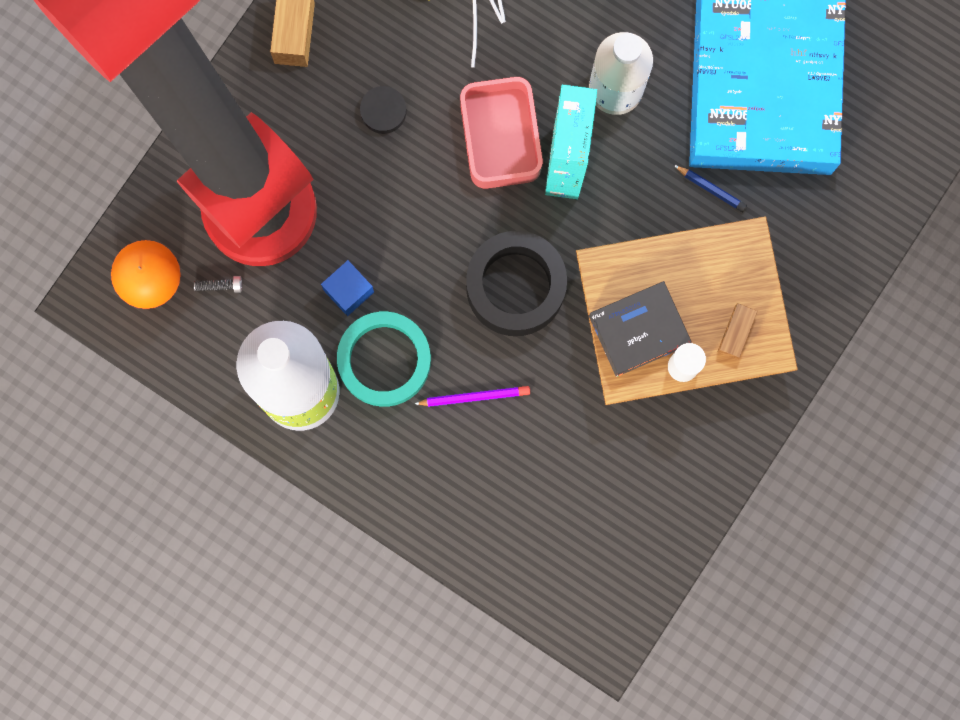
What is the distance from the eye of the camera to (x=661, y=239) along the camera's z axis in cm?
211.5

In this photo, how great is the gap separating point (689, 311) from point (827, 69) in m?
0.317

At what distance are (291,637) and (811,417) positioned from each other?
85.7 centimetres

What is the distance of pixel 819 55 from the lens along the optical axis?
2149mm

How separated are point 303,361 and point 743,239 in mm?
533

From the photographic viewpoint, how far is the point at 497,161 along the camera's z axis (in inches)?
86.02

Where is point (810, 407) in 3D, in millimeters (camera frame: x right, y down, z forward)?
(506, 73, 2943)

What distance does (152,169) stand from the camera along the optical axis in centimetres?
218.3

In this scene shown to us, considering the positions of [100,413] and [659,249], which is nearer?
[659,249]

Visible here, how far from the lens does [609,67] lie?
6.798ft

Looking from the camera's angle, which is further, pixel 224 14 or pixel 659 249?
pixel 224 14

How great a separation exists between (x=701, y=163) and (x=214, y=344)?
584 millimetres

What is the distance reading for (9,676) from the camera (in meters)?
2.879

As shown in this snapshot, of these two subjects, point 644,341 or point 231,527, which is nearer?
point 644,341

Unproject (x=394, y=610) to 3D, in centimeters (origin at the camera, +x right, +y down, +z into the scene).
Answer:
(-12.9, 37.7, 289.7)

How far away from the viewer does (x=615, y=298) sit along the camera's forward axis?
82.89 inches

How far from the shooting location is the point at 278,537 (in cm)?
291.0
